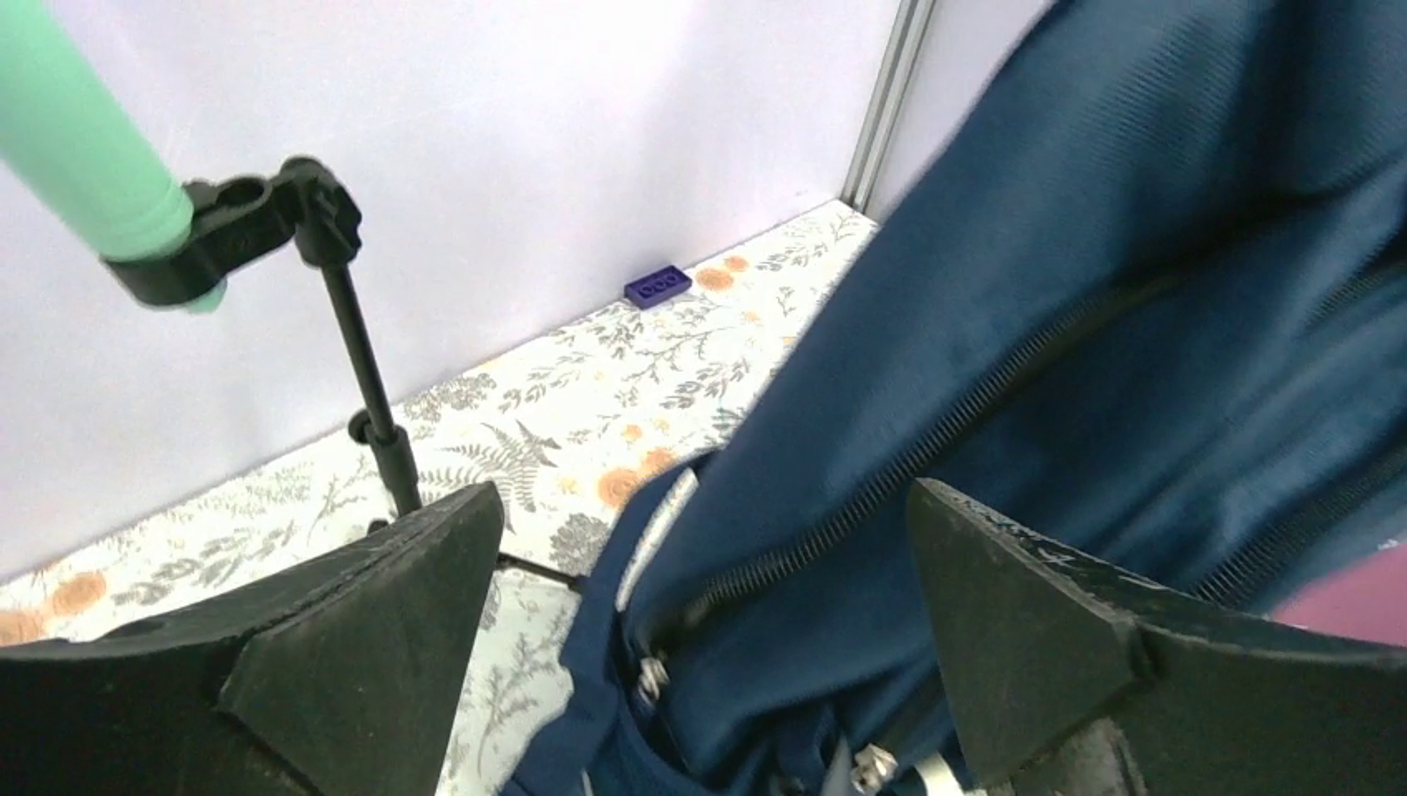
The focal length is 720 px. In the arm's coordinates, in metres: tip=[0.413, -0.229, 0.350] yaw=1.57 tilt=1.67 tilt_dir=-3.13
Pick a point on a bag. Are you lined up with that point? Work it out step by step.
Bag: at (1100, 347)
Spot straight below the gripper: (677, 597)
Error right in the image ≈ 0.083 m
Error up in the image ≈ 0.022 m
Image right, in the arm's axes = (cos(yaw), sin(yaw)) = (cos(1.57), sin(1.57)) = (0.001, 1.000)
Image up, in the arm's axes = (-sin(yaw), cos(yaw)) = (-1.000, 0.001)
Move = error right × image right + error up × image up = 0.083 × (0.001, 1.000) + 0.022 × (-1.000, 0.001) = (-0.022, 0.083) m
Goal = tip + move = (0.413, -0.229) + (-0.022, 0.083) = (0.391, -0.146) m
Length of the move = √((-0.022)² + 0.083²) = 0.086 m
Lined up (within 0.02 m)? 0.086 ≥ 0.02, so no
